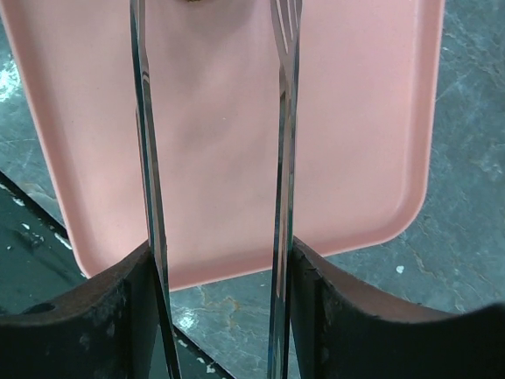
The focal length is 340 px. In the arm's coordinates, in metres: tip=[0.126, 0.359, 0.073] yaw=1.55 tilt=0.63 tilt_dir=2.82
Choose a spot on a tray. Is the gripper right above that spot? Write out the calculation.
Tray: pixel (370, 44)
Going straight down, the gripper lands at: (202, 204)
Error right in the picture: about 0.100 m
Error up in the picture: about 0.090 m
Picture right, in the arm's axes = (cos(yaw), sin(yaw)) = (cos(1.55), sin(1.55)) = (0.021, 1.000)
Picture up, in the arm's axes = (-sin(yaw), cos(yaw)) = (-1.000, 0.021)
Move = error right * picture right + error up * picture up = 0.100 * (0.021, 1.000) + 0.090 * (-1.000, 0.021) = (-0.088, 0.102) m
Goal = tip + move = (0.126, 0.359) + (-0.088, 0.102) = (0.038, 0.461) m
Distance to move = sqrt((-0.088)^2 + 0.102^2) = 0.135 m
Lined up (within 0.02 m)? 0.135 >= 0.02, so no
